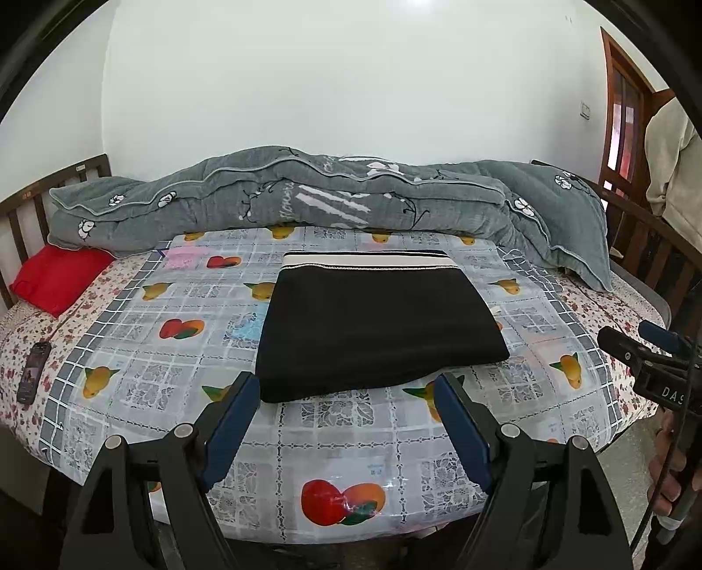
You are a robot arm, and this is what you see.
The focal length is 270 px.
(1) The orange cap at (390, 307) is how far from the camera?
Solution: I can't see the orange cap here.
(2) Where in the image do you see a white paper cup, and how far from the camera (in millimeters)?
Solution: I don't see the white paper cup anywhere in the frame.
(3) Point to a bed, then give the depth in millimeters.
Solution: (132, 351), 319 mm
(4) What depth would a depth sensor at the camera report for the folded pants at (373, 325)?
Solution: I'd estimate 350 mm.
